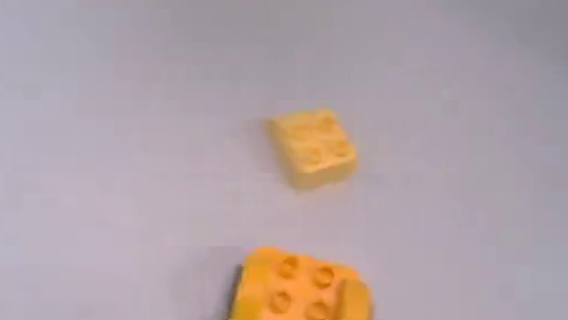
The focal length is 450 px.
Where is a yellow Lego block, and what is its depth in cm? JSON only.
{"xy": [319, 153], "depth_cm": 23.2}
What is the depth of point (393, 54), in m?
0.309
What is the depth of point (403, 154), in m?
0.267
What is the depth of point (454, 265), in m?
0.235
